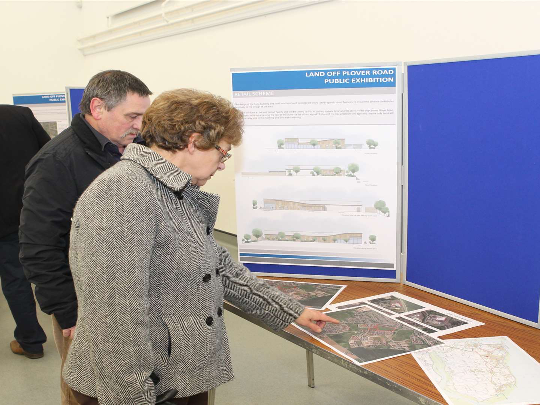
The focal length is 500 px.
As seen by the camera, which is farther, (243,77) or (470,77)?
(243,77)

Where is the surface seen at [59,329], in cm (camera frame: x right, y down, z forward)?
(-88, 53, 204)

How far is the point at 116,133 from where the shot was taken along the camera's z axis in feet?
6.13

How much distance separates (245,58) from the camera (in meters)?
4.60

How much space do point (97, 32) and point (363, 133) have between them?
20.6 ft

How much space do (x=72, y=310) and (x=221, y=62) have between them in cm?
355

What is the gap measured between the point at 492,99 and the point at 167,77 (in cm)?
456

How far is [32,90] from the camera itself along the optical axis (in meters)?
7.59

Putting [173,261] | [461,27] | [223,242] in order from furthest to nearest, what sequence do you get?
[223,242], [461,27], [173,261]

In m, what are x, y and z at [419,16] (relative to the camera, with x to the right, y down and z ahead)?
(0.98, -1.22, 3.30)

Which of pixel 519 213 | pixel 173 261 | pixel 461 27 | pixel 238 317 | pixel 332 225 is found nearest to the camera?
pixel 173 261

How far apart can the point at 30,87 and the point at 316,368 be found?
6.65m

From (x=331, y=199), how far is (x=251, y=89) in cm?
59

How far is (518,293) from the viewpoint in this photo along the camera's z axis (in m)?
1.70

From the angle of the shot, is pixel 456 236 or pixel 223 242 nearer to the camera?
pixel 456 236

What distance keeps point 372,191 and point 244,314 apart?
2.42 ft

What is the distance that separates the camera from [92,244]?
3.55 feet

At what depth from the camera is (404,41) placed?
3.42m

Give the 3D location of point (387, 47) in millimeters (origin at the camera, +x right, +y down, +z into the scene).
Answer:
(827, -1090, 3535)

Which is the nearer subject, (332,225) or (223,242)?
(332,225)

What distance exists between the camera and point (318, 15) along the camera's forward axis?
155 inches

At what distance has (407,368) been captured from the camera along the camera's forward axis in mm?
1410

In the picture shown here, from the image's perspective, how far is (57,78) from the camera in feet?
25.3
